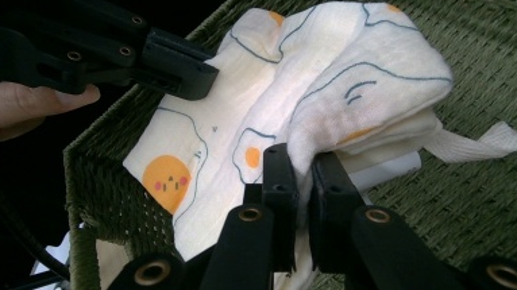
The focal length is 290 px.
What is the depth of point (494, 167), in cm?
20.2
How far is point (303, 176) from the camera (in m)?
0.09
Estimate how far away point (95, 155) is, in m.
0.27
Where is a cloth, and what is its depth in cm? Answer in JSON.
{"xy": [334, 81], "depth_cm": 10.9}
